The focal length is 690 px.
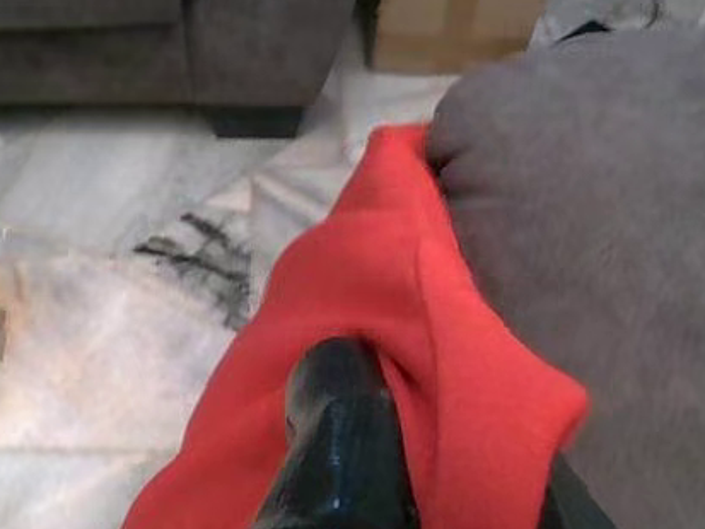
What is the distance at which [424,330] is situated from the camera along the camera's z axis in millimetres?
86

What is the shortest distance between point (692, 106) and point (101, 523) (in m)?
0.67

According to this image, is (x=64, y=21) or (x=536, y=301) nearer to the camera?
(x=536, y=301)

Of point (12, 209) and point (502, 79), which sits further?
point (12, 209)

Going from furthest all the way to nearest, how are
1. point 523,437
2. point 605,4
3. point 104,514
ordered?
point 605,4, point 104,514, point 523,437

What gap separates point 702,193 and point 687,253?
0.02 m

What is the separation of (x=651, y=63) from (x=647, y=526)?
176 mm

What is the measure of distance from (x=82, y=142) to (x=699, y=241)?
93.3cm

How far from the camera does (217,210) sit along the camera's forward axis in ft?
3.10

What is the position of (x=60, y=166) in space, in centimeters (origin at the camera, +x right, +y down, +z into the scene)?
(-42.2, -14.2, 97.2)

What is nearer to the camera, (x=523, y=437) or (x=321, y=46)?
(x=523, y=437)

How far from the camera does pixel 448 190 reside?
0.29 meters

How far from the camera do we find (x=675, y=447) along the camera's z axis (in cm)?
22.2

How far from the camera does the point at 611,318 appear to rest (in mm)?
234

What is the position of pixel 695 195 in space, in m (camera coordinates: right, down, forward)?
(0.115, -0.023, 0.246)

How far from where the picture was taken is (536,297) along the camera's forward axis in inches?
9.64

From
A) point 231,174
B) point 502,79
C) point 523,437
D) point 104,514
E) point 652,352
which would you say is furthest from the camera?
point 231,174

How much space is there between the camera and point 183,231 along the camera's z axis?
0.92m

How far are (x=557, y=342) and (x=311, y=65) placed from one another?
71.3 cm

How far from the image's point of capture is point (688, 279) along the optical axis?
0.767ft

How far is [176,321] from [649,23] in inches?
36.65

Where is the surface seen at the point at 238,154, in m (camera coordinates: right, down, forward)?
(-0.167, -0.159, 1.004)

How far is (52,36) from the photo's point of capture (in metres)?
0.84
